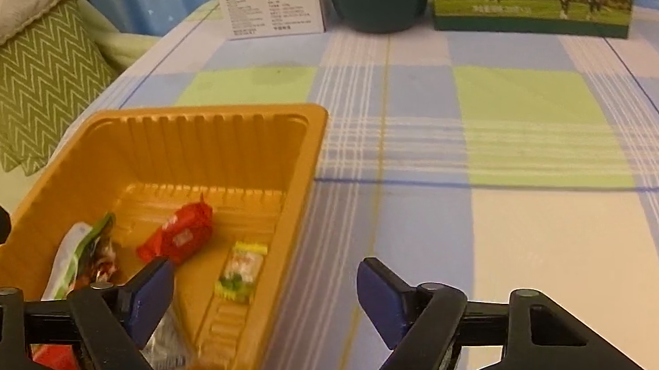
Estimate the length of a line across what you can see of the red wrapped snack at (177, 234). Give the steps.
Physical span ~ 3.0 cm
Edges: (166, 223), (195, 254)
Span in pixels = sqrt((195 - 166)**2 + (254 - 223)**2) = 42 px
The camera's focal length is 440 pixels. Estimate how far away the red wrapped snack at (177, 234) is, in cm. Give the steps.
Depth = focal length * physical span / span in pixels = 440 * 3.0 / 42 = 31.4 cm
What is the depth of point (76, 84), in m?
1.104
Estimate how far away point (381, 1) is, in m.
0.478
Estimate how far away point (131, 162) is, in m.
0.376
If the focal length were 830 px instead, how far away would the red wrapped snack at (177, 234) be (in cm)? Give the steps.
Depth = focal length * physical span / span in pixels = 830 * 3.0 / 42 = 59.3 cm
